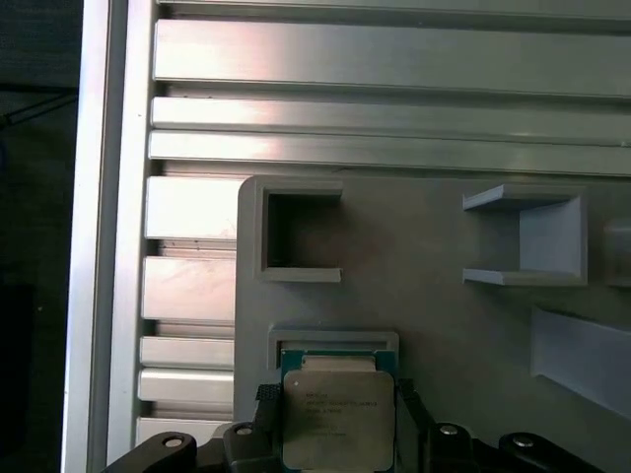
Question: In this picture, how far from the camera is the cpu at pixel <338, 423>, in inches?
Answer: 5.8in

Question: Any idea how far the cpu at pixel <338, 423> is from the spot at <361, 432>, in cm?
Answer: 0.9cm

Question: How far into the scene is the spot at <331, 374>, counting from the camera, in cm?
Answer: 14.9cm

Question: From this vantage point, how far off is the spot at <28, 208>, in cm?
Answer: 105.5cm

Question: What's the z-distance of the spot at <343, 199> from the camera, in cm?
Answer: 18.7cm

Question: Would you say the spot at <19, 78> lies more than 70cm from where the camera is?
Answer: Yes

